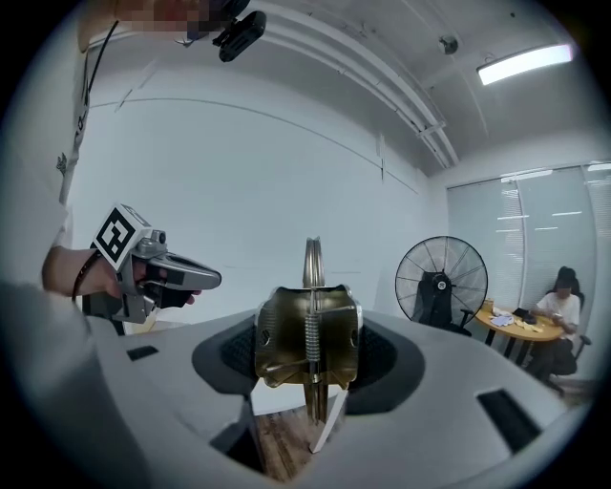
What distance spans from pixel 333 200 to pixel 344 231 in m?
0.260

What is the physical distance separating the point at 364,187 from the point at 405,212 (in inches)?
29.54

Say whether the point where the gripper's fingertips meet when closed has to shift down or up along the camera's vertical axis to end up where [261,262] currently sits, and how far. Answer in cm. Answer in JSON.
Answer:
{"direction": "down", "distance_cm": 7.6}

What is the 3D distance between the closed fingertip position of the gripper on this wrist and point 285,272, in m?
0.824

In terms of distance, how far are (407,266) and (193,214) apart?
5.281ft

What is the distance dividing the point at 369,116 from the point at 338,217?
151.6 cm

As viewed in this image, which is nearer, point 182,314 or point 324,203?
point 182,314

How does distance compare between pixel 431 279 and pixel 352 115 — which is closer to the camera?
pixel 431 279

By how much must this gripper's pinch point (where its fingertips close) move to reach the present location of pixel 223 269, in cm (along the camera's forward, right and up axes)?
(64.1, -47.1, -11.3)

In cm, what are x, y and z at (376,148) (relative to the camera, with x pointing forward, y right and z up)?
(139.9, 78.9, 105.8)

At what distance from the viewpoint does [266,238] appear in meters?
0.861

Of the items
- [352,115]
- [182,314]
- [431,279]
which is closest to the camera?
[182,314]

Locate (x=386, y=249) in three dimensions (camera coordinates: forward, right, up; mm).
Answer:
(1351, 791, -91)

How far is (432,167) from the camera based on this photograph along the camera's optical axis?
1.885 m

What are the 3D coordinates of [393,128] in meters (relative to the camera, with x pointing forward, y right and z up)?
(1.636, 1.280, 1.673)

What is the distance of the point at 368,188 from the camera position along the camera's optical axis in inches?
49.67

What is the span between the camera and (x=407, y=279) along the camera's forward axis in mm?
1098

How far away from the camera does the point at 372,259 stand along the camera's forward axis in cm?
125.8

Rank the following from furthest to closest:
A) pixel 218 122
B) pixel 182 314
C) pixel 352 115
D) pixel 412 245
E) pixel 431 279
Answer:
pixel 412 245
pixel 352 115
pixel 431 279
pixel 218 122
pixel 182 314

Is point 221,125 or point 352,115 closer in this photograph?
point 221,125

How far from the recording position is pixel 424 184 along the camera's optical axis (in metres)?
1.896

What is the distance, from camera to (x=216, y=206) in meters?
0.737

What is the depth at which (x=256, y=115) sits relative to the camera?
2.730ft

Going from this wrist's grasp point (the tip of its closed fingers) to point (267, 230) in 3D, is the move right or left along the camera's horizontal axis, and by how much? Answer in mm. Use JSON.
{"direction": "left", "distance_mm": 238}

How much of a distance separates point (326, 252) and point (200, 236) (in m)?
0.820

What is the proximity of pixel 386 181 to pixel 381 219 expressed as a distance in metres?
0.454

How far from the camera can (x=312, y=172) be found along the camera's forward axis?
39.85 inches
